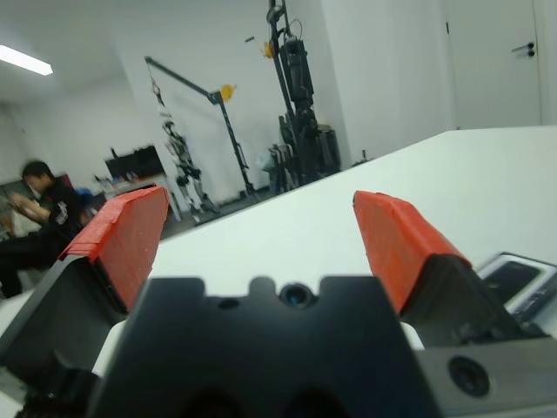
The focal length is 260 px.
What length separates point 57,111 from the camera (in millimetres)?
3118

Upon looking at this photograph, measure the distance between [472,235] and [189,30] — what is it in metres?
3.316

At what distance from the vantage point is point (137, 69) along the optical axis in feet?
9.037

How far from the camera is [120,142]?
10.925 ft

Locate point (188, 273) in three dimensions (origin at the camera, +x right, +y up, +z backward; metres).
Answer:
(-0.122, -0.091, -0.434)

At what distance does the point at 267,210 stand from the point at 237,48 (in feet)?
9.581

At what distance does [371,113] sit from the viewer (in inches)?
109.37

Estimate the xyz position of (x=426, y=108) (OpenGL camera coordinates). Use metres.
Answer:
(1.819, 1.220, -2.875)

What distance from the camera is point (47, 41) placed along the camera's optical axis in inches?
107.00

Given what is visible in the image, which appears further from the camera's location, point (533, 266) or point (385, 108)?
point (385, 108)

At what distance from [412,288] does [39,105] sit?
4.236 metres

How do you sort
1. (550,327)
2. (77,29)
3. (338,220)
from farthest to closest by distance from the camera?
(77,29) → (338,220) → (550,327)

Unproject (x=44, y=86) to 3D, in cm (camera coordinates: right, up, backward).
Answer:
(-253.7, 154.7, -300.1)

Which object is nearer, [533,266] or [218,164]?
[533,266]

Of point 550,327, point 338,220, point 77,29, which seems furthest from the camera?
point 77,29

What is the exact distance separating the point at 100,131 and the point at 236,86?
1.795 meters

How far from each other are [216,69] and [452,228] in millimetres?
3126

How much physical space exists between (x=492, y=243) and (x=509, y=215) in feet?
0.297

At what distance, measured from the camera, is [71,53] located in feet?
9.312

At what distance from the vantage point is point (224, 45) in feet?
9.335

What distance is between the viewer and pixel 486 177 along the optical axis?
0.496 metres

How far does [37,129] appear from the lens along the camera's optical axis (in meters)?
3.129
